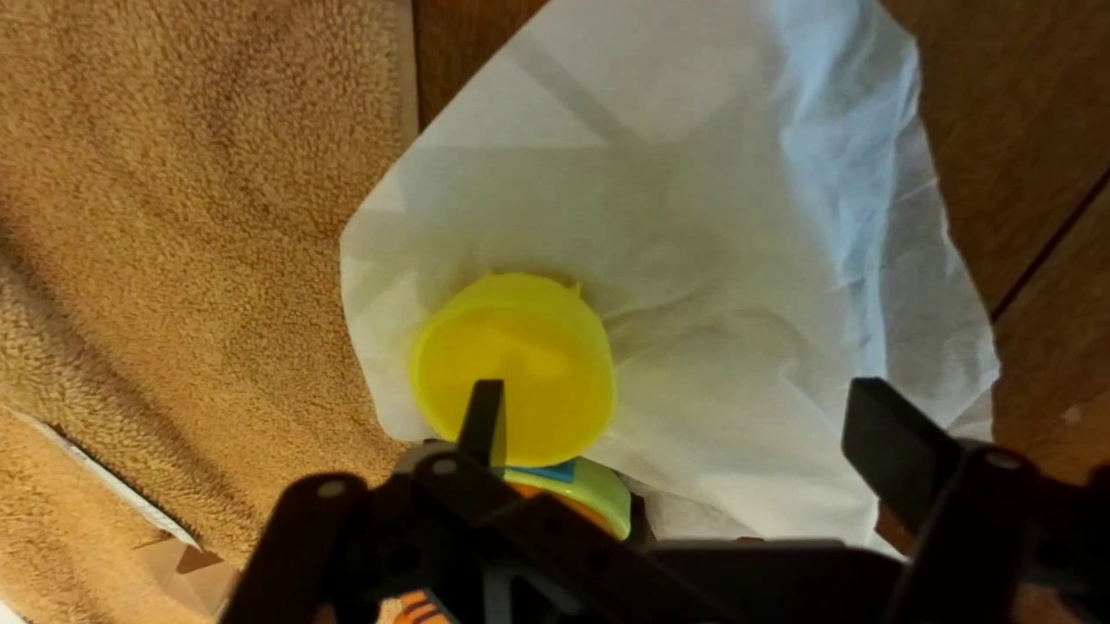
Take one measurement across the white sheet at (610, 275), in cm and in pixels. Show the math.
Actual span: about 17.6 cm
Edges: (342, 275), (968, 275)
Span in pixels = 968 - 342 = 626 px
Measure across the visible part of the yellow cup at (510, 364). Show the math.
Actual span: about 6.0 cm
Edges: (421, 326), (614, 408)
Span in pixels = sqrt((614 - 421)^2 + (408 - 326)^2) = 210 px
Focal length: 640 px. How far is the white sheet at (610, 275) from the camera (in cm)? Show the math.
Distance from the camera = focal length * actual span / span in pixels = 640 * 17.6 / 626 = 18.0 cm
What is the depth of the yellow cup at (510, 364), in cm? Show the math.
Distance from the camera = focal length * actual span / span in pixels = 640 * 6.0 / 210 = 18.3 cm
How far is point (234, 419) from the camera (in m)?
0.255
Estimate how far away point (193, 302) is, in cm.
22.1
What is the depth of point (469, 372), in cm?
18.2
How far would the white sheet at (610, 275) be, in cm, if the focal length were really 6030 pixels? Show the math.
Distance from the camera = focal length * actual span / span in pixels = 6030 * 17.6 / 626 = 169.5 cm
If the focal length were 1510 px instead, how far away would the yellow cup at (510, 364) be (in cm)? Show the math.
Distance from the camera = focal length * actual span / span in pixels = 1510 * 6.0 / 210 = 43.1 cm
